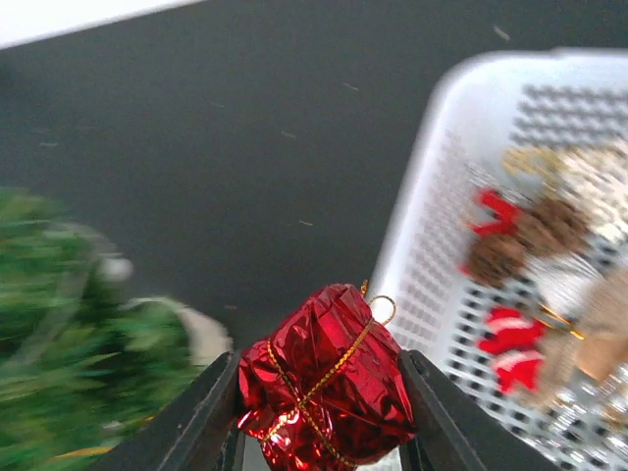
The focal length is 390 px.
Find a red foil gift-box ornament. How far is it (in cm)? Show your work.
Location: (328, 406)
Opposite edges: (260, 441), (395, 342)
Apparent span = sqrt((395 - 260)^2 + (441 - 342)^2) = 167 px
True span ≈ 3.7 cm
Depth = focal length * true span / apparent span = 390 * 3.7 / 167 = 8.6 cm
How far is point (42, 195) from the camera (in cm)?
50.9
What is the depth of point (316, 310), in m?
0.090
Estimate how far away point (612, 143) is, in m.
0.250
